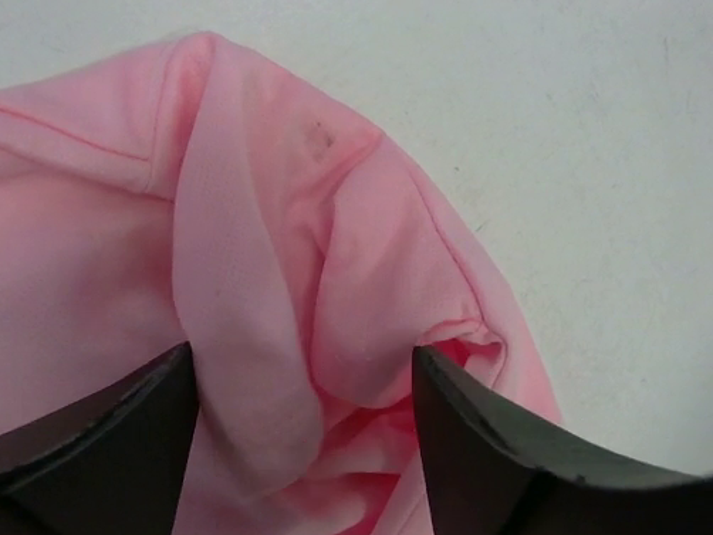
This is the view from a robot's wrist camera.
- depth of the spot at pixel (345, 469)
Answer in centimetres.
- 16.1 centimetres
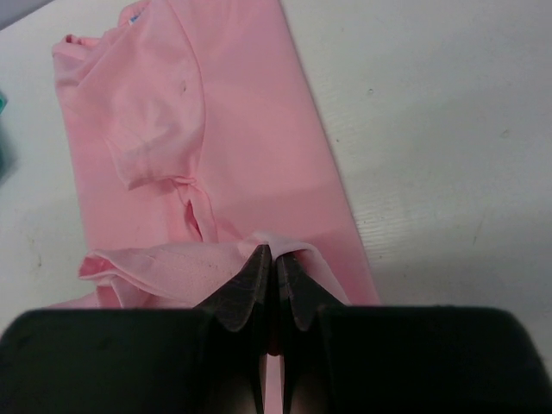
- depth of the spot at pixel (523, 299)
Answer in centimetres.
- 18.2 centimetres
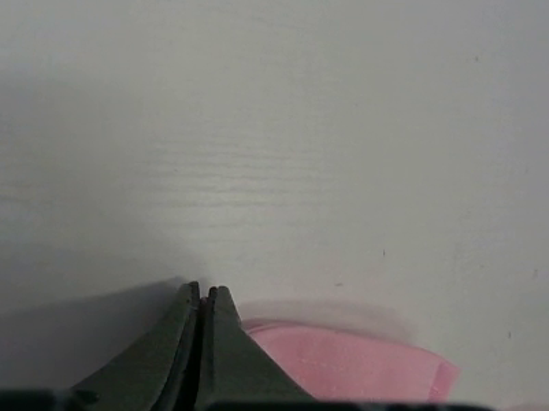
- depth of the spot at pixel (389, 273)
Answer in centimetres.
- 21.0 centimetres
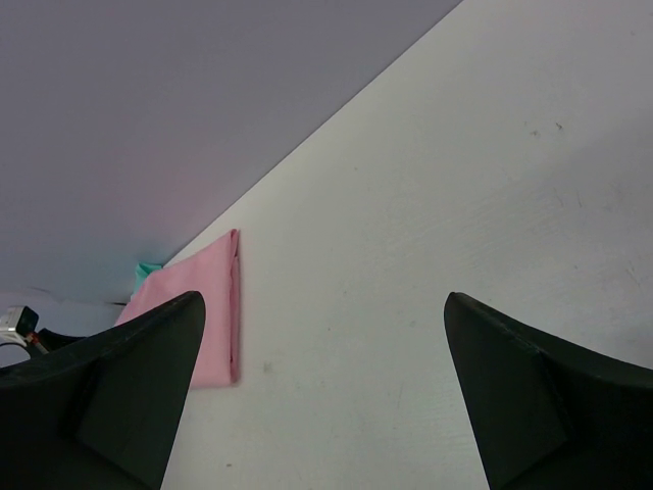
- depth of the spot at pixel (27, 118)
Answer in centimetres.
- 41.4 centimetres
